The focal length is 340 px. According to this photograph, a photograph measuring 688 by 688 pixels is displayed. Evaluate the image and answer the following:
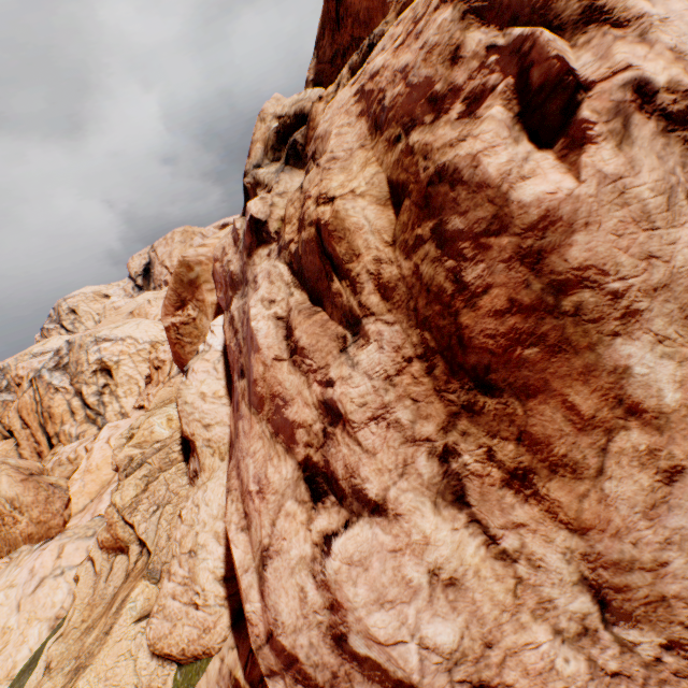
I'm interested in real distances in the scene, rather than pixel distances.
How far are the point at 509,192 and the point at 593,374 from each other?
115 cm

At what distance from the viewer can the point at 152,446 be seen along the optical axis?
23.8 ft

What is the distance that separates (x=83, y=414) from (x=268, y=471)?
148ft

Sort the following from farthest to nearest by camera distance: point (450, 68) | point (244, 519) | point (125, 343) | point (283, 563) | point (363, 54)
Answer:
point (125, 343) → point (363, 54) → point (244, 519) → point (283, 563) → point (450, 68)

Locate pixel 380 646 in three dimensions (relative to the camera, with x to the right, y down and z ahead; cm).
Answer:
(26, 216, 246)

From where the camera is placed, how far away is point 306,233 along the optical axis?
3682 mm

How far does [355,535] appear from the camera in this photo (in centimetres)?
267

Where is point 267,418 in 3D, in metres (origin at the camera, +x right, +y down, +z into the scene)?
(-0.83, 0.81, 3.72)

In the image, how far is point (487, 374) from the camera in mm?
2250

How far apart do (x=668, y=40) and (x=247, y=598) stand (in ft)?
16.3

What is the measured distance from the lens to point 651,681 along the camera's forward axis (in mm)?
2107

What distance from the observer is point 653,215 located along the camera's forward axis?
1.72 m

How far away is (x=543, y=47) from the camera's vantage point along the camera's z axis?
199 centimetres

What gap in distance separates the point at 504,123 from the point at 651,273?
1.24 metres

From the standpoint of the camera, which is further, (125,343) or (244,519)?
(125,343)

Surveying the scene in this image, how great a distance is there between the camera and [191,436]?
6004 mm

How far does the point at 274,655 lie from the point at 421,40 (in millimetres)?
5530

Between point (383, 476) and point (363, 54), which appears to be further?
point (363, 54)

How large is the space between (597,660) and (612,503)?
1.10m

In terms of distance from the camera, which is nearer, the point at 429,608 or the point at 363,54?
the point at 429,608

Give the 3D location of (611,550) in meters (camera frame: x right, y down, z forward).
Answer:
(1.62, 1.25, 2.08)

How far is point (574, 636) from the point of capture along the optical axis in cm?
223

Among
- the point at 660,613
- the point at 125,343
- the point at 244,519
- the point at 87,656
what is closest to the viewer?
the point at 660,613
